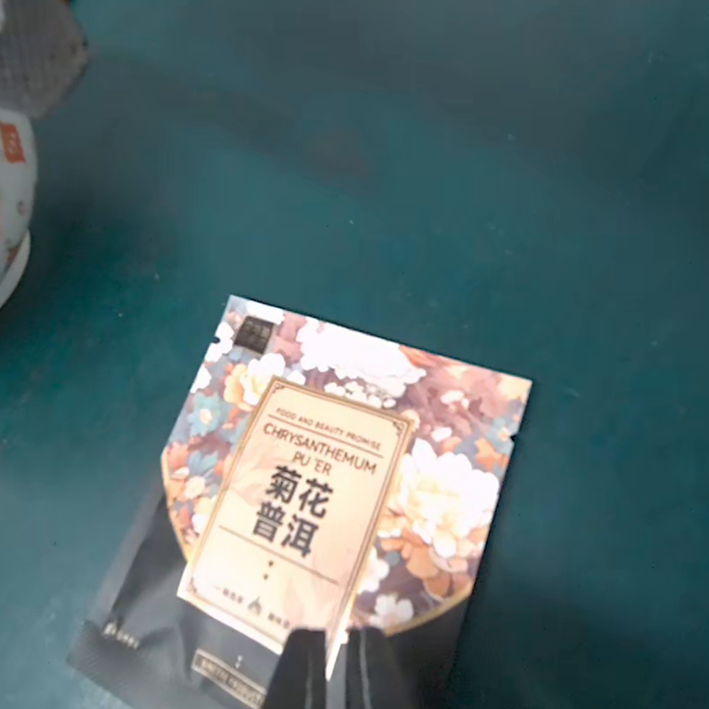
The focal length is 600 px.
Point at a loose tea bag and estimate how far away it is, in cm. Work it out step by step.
Pixel: (350, 490)
Edge pixels: (142, 505), (467, 599)
Size in pixels = sqrt((467 - 142)^2 + (599 - 505)^2) = 338 px
Real size: about 7.9 cm
Distance = focal length * real size / size in pixels = 600 * 7.9 / 338 = 14.0 cm
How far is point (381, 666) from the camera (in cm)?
8.4
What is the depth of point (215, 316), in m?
0.17
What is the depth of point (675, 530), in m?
0.11
